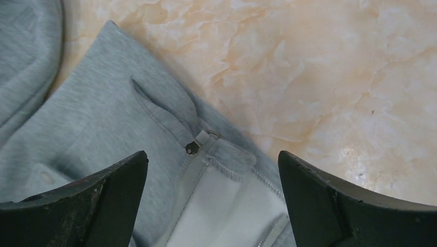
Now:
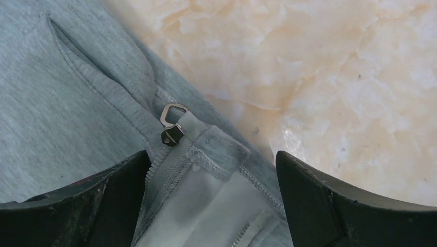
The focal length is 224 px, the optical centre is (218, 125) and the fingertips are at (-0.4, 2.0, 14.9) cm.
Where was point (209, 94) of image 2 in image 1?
[245, 130]
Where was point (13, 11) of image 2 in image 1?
[113, 78]
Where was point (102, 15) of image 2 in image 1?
[163, 74]
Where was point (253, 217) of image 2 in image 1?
[277, 219]
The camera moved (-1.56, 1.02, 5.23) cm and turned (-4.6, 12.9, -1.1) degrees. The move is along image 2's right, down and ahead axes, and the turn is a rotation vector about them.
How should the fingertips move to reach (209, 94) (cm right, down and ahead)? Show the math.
In image 1: (245, 130)
Lens distortion: small
Corrected for the turn = (245, 130) rotated by (4.6, -12.9, 1.1) degrees = (194, 112)
Disparity in y = 112 - 94 = 18 px
Pixels from centre = 112 - 125 = -13 px
Depth = (focal length × move down - pixels from centre × move ahead) / disparity = (224 × 1.02 - (-13) × 5.23) / 18 = (228.48 - (-67.99)) / 18 = 296.47 / 18 = 16.5 cm
Right of the camera = (x - centre x) × depth / focal length = (209 - 218) × 16.5 / 224 = -0.7 cm
Down from the camera = (y - centre y) × depth / focal length = (94 - 125) × 16.5 / 224 = -2.3 cm
Offset = (right, down, depth) - fingertips = (-0.7, -2.3, 16.5) - (-0.4, 2.0, 14.9) = (-0.3, -4.3, 1.6) cm
If I closed now, would that point be between the fingertips? no
